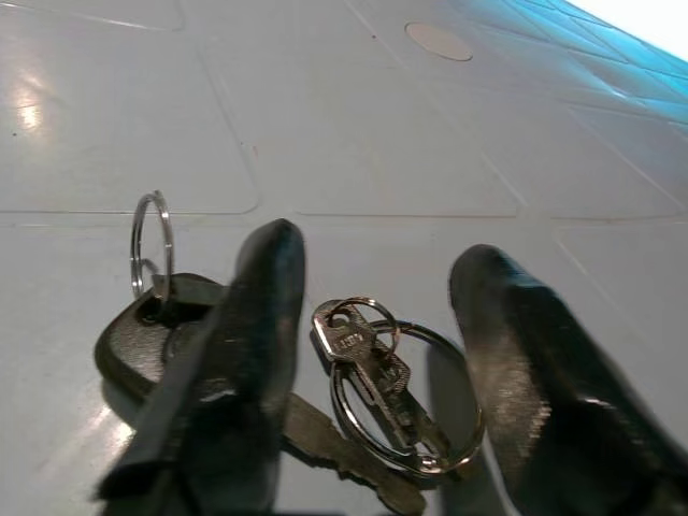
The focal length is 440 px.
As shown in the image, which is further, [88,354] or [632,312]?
[632,312]

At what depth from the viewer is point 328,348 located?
0.355 feet

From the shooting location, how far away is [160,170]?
0.135 meters

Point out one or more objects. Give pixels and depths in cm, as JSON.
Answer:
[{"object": "black-headed key", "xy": [134, 342], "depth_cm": 9.1}]

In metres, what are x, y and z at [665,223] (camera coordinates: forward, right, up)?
(0.217, 0.163, 0.014)

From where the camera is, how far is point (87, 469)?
0.266 feet

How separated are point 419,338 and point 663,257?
0.460 ft

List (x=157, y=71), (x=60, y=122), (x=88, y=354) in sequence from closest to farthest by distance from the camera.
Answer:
(x=88, y=354) → (x=60, y=122) → (x=157, y=71)

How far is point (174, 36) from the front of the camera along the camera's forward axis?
0.191 meters

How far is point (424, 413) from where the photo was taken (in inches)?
4.12

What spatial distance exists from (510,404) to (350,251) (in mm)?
72

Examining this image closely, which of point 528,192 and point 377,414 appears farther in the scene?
point 528,192

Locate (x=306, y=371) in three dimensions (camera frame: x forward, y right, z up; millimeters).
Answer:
(110, -9, -30)

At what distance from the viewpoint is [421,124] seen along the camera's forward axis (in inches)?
8.17

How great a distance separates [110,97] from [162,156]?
0.035 meters

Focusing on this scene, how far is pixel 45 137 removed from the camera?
13.2cm

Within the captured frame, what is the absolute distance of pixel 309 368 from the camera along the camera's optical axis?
110mm
